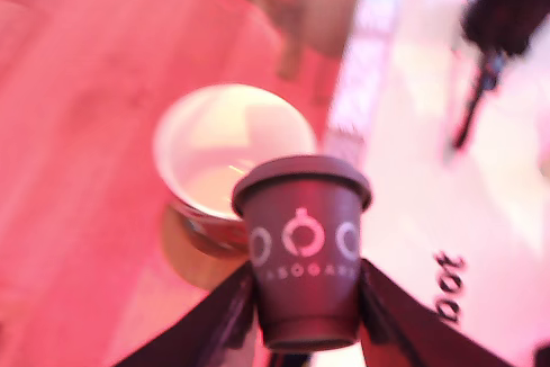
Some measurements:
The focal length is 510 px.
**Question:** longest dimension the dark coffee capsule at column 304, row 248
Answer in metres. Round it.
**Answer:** 0.04m

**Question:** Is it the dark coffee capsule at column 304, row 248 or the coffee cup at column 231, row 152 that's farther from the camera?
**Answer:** the coffee cup

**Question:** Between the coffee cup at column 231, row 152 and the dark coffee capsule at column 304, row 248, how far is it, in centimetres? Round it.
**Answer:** 21cm

